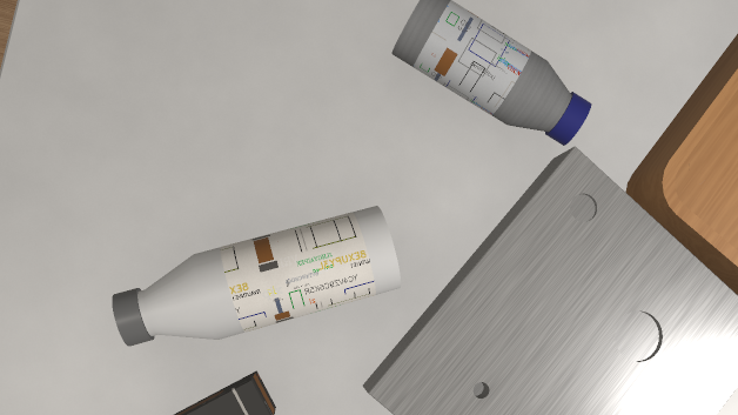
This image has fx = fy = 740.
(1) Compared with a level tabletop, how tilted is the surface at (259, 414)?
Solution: 0°
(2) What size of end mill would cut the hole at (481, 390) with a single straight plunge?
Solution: 0.9 cm
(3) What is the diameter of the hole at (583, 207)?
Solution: 1.7 cm
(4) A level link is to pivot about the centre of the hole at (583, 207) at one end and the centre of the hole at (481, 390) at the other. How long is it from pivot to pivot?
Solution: 12.3 cm
